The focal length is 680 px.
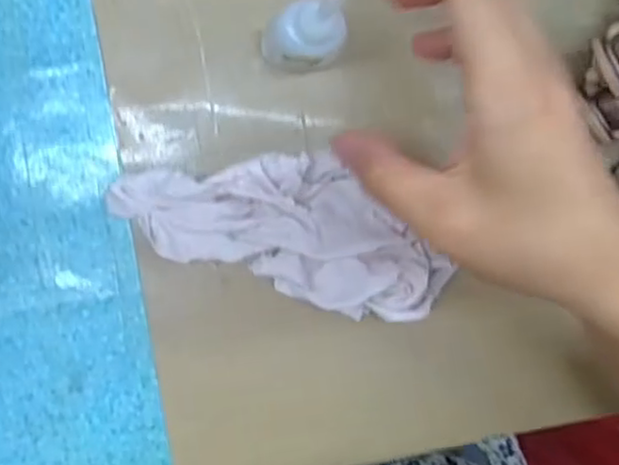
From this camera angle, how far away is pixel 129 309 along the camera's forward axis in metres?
0.313

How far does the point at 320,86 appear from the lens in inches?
12.52

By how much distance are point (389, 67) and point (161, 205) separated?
0.121 meters

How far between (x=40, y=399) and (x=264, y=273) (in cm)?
11.7

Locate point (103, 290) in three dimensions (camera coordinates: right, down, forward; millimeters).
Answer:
(-95, 26, 310)

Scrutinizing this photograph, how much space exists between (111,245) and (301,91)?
112 mm

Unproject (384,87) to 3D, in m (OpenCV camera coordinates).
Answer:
(0.035, -0.067, 0.317)

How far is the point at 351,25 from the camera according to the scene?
31.6cm

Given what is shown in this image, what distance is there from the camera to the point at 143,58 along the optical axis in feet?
1.004

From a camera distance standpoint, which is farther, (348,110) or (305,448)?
(305,448)

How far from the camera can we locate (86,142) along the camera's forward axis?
30.5 cm

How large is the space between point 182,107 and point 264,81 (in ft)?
0.130

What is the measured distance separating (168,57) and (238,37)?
34mm

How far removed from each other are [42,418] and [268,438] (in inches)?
6.58

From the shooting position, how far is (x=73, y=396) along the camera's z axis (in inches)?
12.26

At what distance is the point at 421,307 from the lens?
1.028 feet

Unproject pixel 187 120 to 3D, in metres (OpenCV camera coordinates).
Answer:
(-0.056, -0.051, 0.312)

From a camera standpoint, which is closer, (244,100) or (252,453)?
(244,100)

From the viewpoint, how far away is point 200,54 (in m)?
0.310

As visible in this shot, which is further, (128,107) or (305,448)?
(305,448)

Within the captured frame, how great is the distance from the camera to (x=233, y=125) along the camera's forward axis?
313mm
